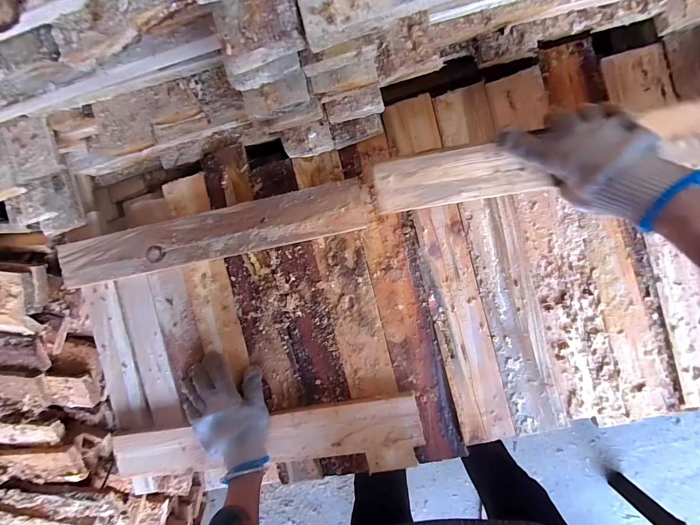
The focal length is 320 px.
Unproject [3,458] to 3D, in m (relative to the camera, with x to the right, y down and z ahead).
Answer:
(-0.689, 0.390, 0.631)

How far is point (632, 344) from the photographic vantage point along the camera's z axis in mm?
422

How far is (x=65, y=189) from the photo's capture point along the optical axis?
498 millimetres

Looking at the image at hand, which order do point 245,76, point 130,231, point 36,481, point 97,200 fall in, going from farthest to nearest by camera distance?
1. point 36,481
2. point 97,200
3. point 130,231
4. point 245,76

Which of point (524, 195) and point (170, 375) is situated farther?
point (170, 375)

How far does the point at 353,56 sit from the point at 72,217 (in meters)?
0.511

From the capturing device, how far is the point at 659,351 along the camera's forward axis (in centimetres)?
41.9

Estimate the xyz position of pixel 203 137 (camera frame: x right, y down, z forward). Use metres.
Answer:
(-0.231, -0.197, 0.500)

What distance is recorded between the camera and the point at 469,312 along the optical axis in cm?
44.9

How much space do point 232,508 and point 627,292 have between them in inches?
22.45

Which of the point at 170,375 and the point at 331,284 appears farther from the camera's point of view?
the point at 170,375

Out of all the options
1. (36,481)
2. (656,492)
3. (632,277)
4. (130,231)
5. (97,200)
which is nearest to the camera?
(632,277)

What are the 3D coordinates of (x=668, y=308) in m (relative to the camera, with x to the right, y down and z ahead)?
(0.418, 0.061, 0.415)

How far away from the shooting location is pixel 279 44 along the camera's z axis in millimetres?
266

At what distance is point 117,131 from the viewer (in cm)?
40.4

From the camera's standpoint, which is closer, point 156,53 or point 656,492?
point 156,53

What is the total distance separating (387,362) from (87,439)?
0.684 meters

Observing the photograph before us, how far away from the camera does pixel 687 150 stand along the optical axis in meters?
0.362

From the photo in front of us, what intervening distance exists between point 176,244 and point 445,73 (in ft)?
1.638

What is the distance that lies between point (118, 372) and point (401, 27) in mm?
657

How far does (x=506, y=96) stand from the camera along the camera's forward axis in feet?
1.424

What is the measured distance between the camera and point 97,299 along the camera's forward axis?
0.529 m

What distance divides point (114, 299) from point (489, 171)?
0.607m
